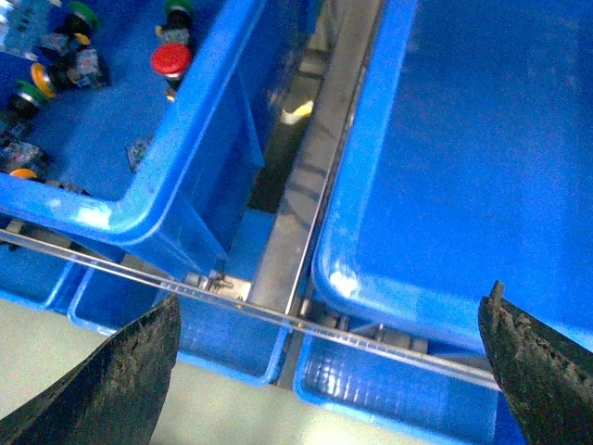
Question: Work out how far point (548, 369) is from point (515, 103). I need it in millimeters. Format: JSON
Answer: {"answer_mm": 431}

Question: Which lies at a shorter distance from the camera: point (523, 223) or point (515, 103)? Format: JSON
Answer: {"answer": "point (523, 223)"}

Question: Need depth of point (548, 369) from the camera. I need it in millimeters. Format: JSON
Answer: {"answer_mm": 75}

Question: Does the gap between the lens and point (384, 320) exceed 300 mm? Format: JSON
Answer: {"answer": false}

Question: What's the range from the camera to point (253, 46), in millimeters? Format: JSON
Answer: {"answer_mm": 273}

Question: Depth reading at point (307, 197), in millimeters? Format: JSON
Answer: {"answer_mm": 357}

